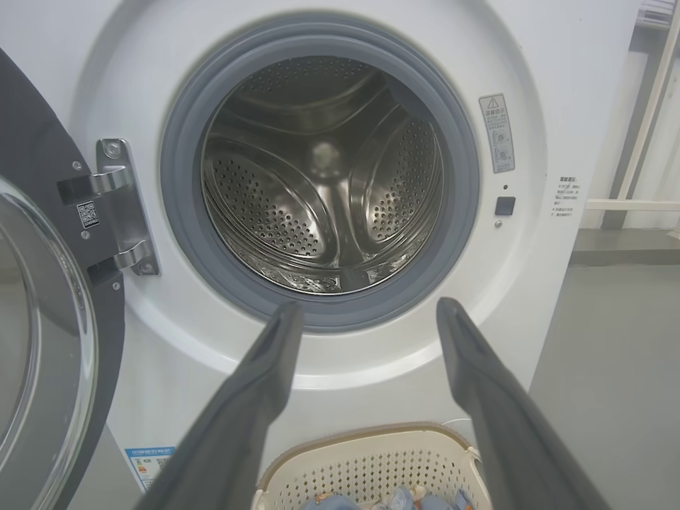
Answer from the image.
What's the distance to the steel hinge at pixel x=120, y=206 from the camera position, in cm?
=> ~34.7 centimetres
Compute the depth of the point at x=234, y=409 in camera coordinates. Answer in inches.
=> ~2.8 inches
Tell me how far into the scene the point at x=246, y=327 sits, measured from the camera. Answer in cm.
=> ~42.9 centimetres
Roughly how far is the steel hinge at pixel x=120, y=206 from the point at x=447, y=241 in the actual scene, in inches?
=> ~13.1 inches
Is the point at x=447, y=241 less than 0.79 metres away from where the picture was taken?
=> yes
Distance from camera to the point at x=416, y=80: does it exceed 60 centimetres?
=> no
